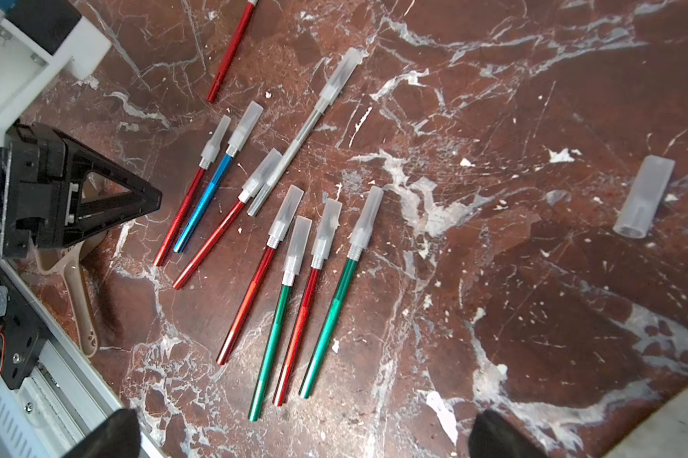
1. Going 5 in along the direction the fingers point: short of the capless red knife at pixel 234,46 still?
Yes
2. In the wrist camera image, what side-to-side and up-down translation aligns the tool tip with the capless red knife at pixel 234,46 in inches?
Left: 2.6 in, then up: 3.6 in
